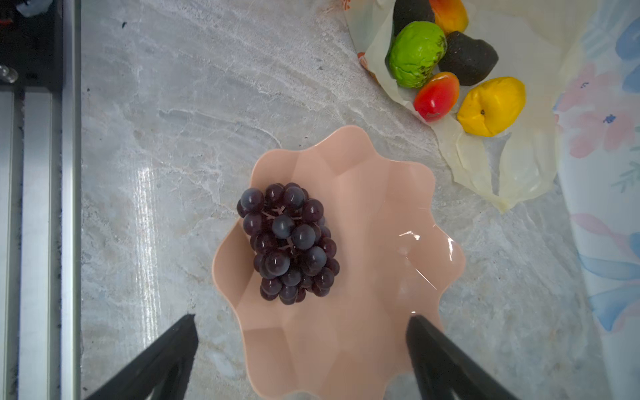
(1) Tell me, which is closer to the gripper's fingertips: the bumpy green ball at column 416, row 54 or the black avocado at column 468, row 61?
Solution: The bumpy green ball.
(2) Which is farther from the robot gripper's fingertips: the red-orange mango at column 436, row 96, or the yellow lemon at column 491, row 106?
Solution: The yellow lemon.
